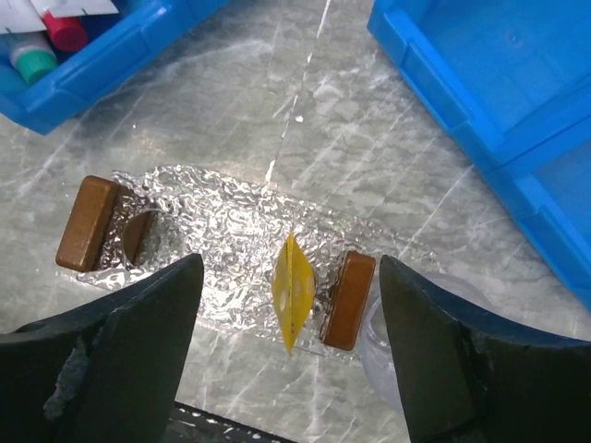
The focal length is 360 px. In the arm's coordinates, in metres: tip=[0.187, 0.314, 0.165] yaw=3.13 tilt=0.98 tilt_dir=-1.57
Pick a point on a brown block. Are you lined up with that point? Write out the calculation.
Brown block: at (339, 331)
Spot straight below the gripper: (289, 264)
Error right in the image ≈ 0.024 m
Error up in the image ≈ -0.041 m
Image right, in the arm's axes = (cos(yaw), sin(yaw)) = (cos(3.13), sin(3.13)) = (-1.000, 0.012)
Image up, in the arm's axes = (-sin(yaw), cos(yaw)) = (-0.012, -1.000)
Move = error right * image right + error up * image up = 0.024 * (-1.000, 0.012) + (-0.041) * (-0.012, -1.000) = (-0.024, 0.041) m
New position = tip + move = (0.187, 0.314) + (-0.024, 0.041) = (0.163, 0.355) m
Distance to move = sqrt((-0.024)^2 + 0.041^2) = 0.048 m
Lined up (within 0.02 m)? 0.048 >= 0.02, so no
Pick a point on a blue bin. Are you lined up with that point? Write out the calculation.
Blue bin: at (127, 39)
Spot straight below the gripper: (289, 264)
Error right in the image ≈ -0.127 m
Error up in the image ≈ 0.162 m
Image right, in the arm's axes = (cos(yaw), sin(yaw)) = (cos(3.13), sin(3.13)) = (-1.000, 0.012)
Image up, in the arm's axes = (-sin(yaw), cos(yaw)) = (-0.012, -1.000)
Move = error right * image right + error up * image up = -0.127 * (-1.000, 0.012) + 0.162 * (-0.012, -1.000) = (0.125, -0.164) m
New position = tip + move = (0.187, 0.314) + (0.125, -0.164) = (0.312, 0.150) m
Distance to move = sqrt(0.125^2 + (-0.164)^2) = 0.206 m
Lined up (within 0.02 m)? 0.206 >= 0.02, so no
